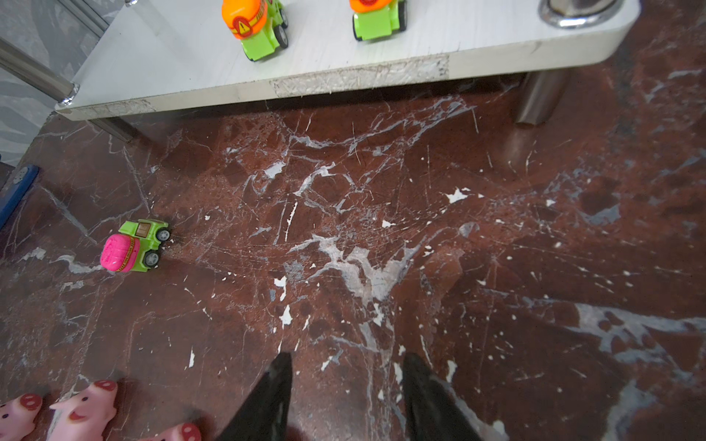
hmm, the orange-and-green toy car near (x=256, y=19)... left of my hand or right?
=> I'd say left.
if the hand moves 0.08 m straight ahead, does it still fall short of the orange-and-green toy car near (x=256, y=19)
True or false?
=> true
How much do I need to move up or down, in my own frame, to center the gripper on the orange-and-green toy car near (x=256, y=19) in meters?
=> 0.123 m up relative to the gripper axis.
